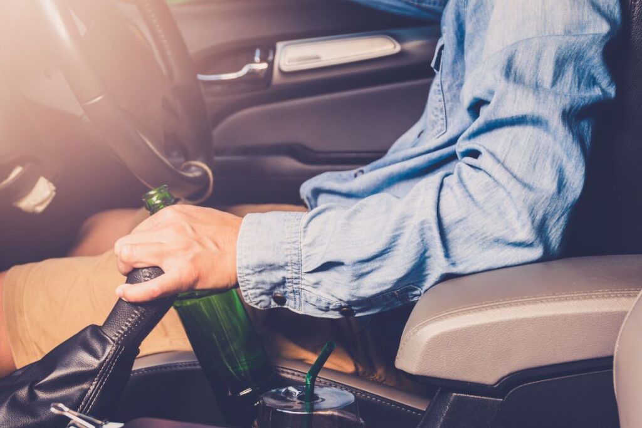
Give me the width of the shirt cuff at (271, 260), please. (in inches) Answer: 2.5 inches or so.
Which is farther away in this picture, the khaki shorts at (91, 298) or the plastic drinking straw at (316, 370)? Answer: The khaki shorts.
